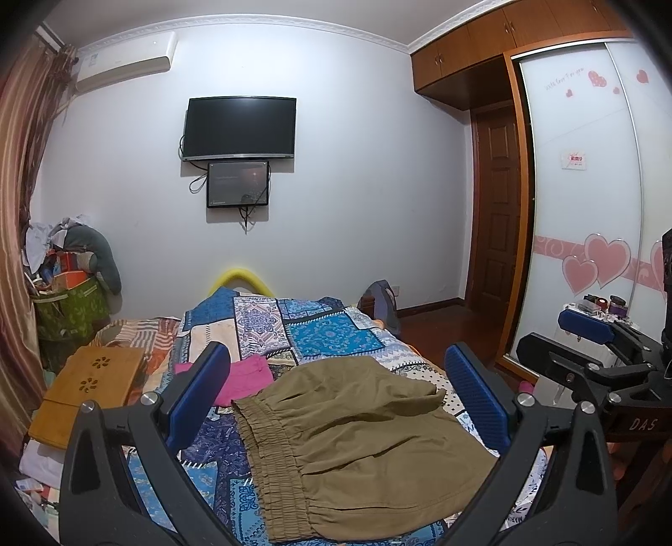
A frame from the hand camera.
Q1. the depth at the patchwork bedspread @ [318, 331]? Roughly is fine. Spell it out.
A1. eighty-four centimetres

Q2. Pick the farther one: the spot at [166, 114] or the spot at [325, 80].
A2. the spot at [325, 80]

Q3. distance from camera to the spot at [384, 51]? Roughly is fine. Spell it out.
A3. one hundred sixty-three centimetres

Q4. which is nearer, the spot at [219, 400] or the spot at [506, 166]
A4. the spot at [219, 400]

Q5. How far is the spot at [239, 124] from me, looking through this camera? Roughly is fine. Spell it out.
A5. one hundred thirty-six centimetres

